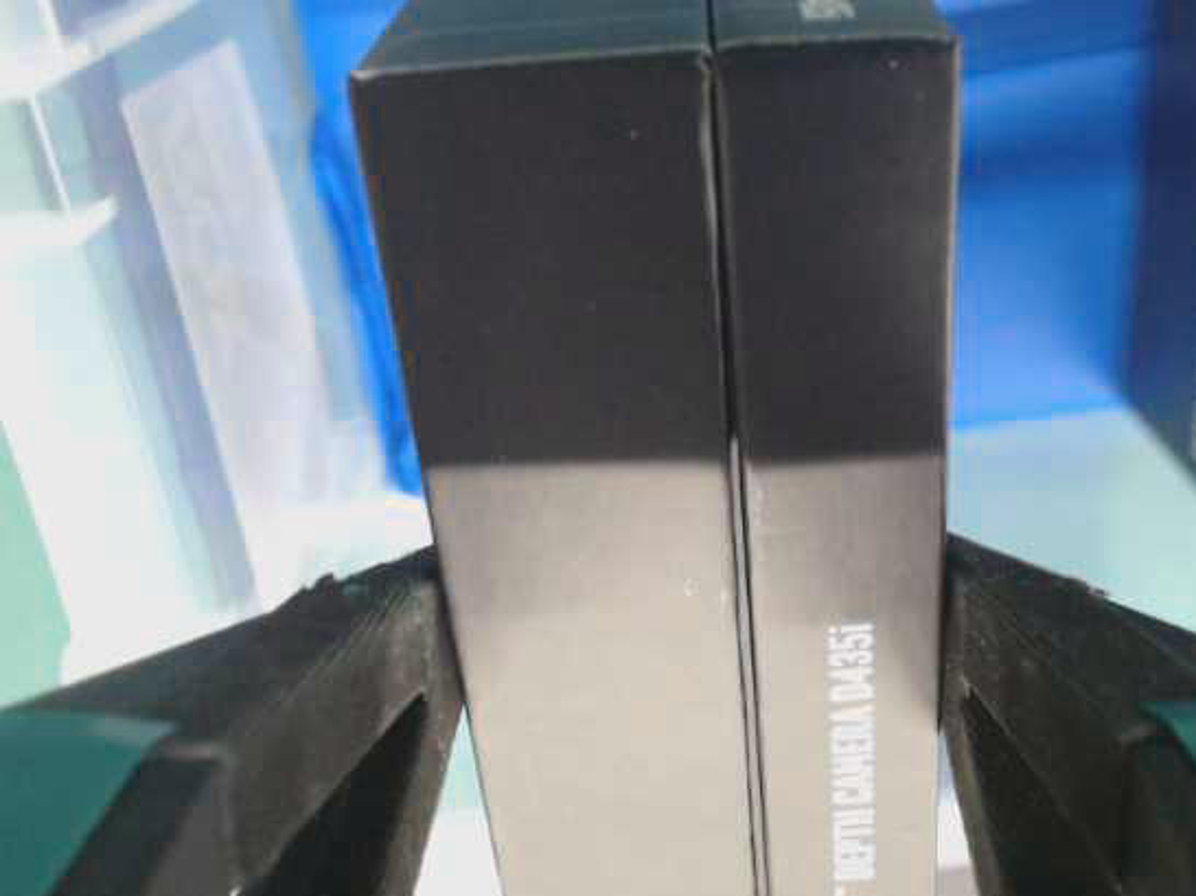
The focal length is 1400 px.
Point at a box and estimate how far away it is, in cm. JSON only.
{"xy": [840, 93], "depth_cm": 11.9}
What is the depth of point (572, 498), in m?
0.139
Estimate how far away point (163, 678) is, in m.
0.113
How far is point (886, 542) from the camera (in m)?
0.142
